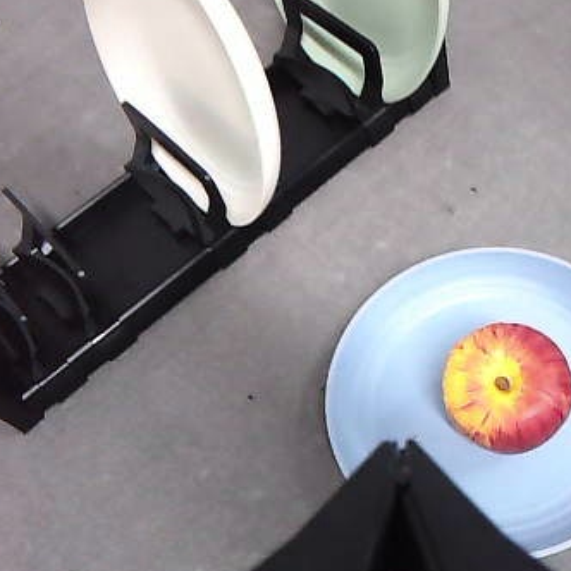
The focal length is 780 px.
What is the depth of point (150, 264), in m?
0.563
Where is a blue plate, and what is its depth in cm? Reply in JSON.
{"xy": [386, 392], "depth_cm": 49.2}
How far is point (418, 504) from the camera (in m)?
0.104
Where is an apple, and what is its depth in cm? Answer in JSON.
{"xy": [506, 386], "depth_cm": 46.0}
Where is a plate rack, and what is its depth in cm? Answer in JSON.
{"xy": [110, 257], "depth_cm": 57.0}
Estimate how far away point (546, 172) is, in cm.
56.1
